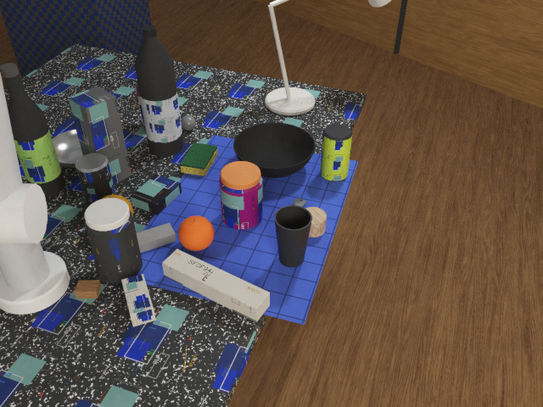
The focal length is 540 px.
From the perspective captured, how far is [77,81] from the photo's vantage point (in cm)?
164.6

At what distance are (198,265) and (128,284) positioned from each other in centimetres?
13.1

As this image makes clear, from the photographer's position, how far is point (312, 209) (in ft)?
3.714

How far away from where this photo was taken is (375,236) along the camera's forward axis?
2.167 metres

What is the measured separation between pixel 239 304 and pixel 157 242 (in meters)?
0.244

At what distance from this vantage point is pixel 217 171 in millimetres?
1298

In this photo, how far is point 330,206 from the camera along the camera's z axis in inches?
47.28

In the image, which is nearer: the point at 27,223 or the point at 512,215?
the point at 27,223

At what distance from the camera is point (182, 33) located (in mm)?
3710

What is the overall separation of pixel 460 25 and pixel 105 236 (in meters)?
2.753

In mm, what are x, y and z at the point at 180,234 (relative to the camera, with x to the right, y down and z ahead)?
(-179, 61, 1062)

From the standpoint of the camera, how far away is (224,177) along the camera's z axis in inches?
42.44

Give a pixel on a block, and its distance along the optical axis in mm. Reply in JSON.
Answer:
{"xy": [155, 237], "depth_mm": 1091}

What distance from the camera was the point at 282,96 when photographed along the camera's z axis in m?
1.546

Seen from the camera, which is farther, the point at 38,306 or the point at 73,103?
the point at 73,103

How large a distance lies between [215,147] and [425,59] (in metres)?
2.413

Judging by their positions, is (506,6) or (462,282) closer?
(462,282)

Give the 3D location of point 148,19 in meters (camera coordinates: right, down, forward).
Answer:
(-0.611, -0.908, 2.672)
